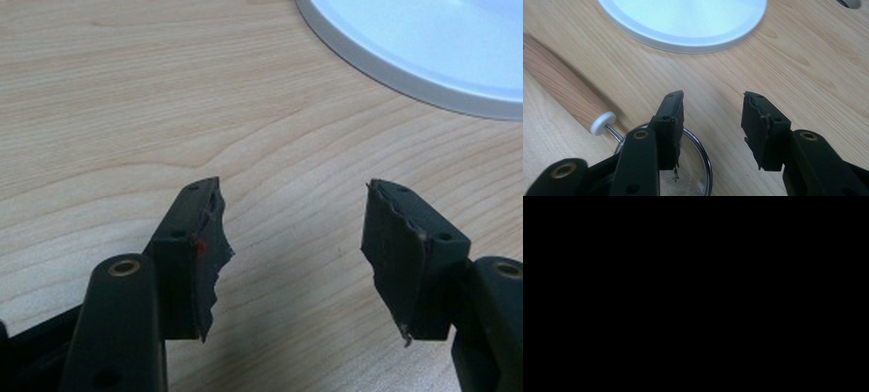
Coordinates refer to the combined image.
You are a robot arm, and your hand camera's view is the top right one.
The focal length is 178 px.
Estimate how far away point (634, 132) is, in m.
0.073
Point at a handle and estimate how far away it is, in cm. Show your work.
Pixel: (561, 90)
Edge pixels: (547, 91), (569, 69)
Span in pixels = √((569 − 547)² + (91 − 69)²) = 31 px
True span ≈ 2.4 cm
Depth = focal length × true span ÷ span in pixels = 178 × 2.4 ÷ 31 = 13.8 cm
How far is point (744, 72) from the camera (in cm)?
18.6
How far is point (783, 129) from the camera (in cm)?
7.2
